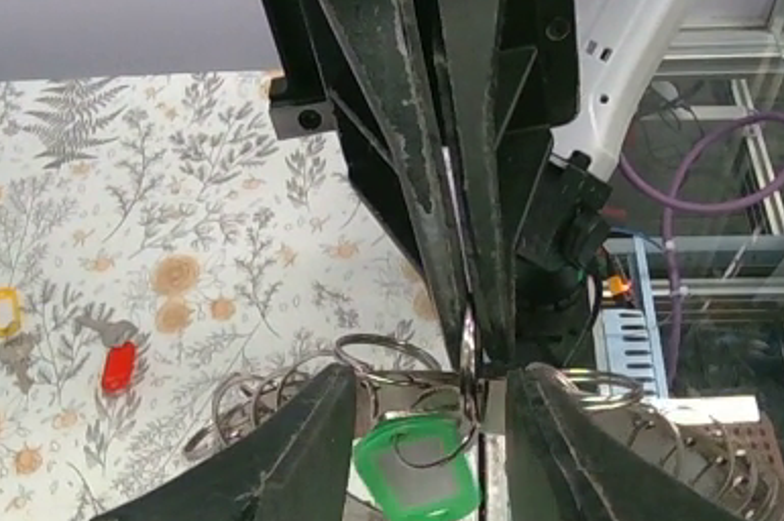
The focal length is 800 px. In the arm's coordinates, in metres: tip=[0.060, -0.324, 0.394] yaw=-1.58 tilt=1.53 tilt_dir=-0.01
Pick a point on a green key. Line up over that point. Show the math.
Green key: at (420, 497)
Where the gripper would land: (426, 406)
Gap right in the image ~ -0.002 m
Gap up in the image ~ -0.010 m
Image right, in the arm's axes = (cos(yaw), sin(yaw)) = (cos(-1.58), sin(-1.58)) = (-0.009, -1.000)
Image up, in the arm's axes = (-sin(yaw), cos(yaw)) = (1.000, -0.009)
Move = gap right * image right + gap up * image up = -0.002 * (-0.009, -1.000) + (-0.010) * (1.000, -0.009) = (-0.010, 0.002) m
Goal = tip + move = (0.060, -0.324) + (-0.010, 0.002) = (0.050, -0.322) m
Length of the move = sqrt((-0.010)**2 + 0.002**2) = 0.010 m
Lined up already (within 0.02 m)? 0.010 < 0.02, so yes
